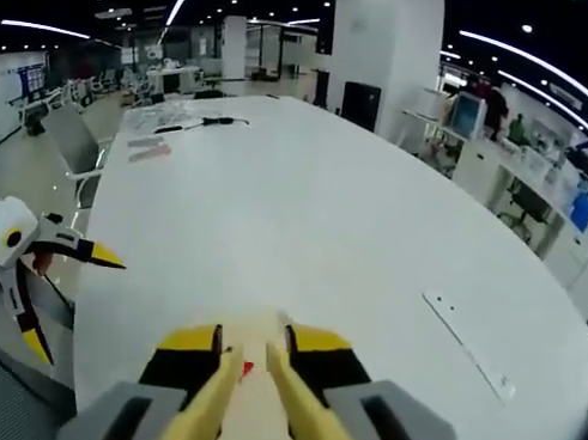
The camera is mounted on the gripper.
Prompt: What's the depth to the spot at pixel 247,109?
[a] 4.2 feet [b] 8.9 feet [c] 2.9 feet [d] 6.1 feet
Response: a

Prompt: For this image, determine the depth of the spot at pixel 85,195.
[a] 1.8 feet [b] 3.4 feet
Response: b

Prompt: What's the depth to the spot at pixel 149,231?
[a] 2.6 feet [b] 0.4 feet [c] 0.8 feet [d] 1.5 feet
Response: d

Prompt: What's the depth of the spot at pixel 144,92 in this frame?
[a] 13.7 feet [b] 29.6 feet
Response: a

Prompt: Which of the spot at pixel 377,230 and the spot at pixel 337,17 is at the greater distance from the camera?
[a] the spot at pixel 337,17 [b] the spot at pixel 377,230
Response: a

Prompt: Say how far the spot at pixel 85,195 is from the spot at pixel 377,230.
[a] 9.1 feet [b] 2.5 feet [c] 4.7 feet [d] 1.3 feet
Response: c

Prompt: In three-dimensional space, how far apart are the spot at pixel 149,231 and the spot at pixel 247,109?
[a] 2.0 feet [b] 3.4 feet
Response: b

